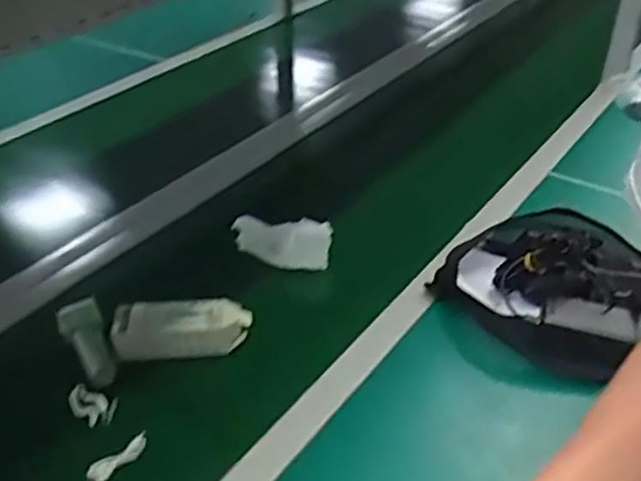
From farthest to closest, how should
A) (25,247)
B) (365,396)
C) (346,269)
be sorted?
1. (25,247)
2. (346,269)
3. (365,396)

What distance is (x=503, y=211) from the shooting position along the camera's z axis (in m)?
1.017

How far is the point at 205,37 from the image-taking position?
1.468m

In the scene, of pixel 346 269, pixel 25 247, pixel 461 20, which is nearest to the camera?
pixel 346 269

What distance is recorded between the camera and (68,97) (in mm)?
1244

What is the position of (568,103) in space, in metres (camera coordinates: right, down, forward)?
(0.527, -0.292, 1.469)

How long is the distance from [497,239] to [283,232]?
0.274m

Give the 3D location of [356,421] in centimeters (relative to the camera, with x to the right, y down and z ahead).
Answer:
(3.7, 18.8, 70.2)

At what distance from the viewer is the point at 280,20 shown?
1681 millimetres

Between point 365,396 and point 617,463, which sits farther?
point 365,396

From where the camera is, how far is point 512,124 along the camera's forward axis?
4.644ft

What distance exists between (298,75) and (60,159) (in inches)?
29.55

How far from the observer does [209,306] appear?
76.6 cm

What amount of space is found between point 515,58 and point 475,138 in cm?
65.0

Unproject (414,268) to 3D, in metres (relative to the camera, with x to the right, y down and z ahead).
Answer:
(0.187, 0.055, 1.358)

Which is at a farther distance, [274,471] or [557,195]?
[557,195]

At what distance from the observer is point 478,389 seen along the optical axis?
73.2 centimetres

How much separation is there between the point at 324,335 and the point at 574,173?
20.91 inches

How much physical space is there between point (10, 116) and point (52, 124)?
0.388ft

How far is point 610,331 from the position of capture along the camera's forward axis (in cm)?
75.0

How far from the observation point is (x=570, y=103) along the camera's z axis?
1.471 metres

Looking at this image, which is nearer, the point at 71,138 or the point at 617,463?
the point at 617,463

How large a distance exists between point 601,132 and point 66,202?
1123mm
